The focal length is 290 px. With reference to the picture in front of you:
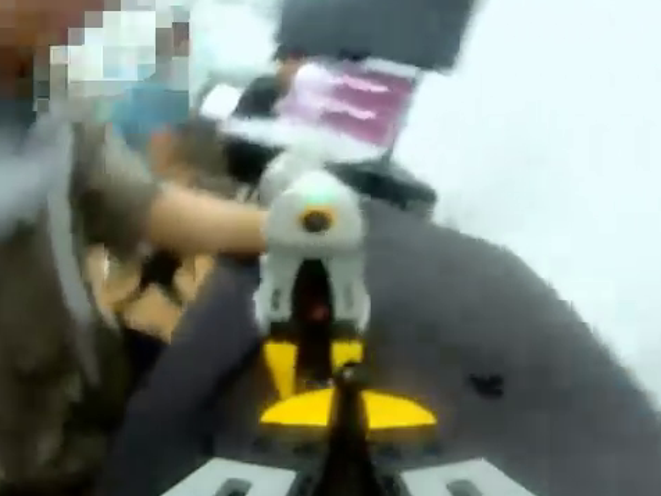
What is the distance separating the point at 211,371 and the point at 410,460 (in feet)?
0.58

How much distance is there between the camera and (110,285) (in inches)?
49.02

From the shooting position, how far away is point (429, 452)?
0.06m

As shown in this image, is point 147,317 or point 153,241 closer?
point 153,241

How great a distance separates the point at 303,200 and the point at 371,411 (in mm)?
162

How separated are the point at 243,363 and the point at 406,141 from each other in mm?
2280

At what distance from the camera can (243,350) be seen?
22.1 cm

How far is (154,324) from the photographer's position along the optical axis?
1.18 metres

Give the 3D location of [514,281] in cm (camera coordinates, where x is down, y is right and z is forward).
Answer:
(6.9, 39.2, 53.8)

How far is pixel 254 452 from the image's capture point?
0.208 ft

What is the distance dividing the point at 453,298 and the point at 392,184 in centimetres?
107.5

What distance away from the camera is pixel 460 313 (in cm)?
36.0

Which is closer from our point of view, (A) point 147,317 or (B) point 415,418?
(B) point 415,418

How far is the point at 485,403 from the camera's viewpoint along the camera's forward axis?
21.3cm

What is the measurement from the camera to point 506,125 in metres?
0.88

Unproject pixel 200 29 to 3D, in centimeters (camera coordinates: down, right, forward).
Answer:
(-211.6, -129.3, 206.2)
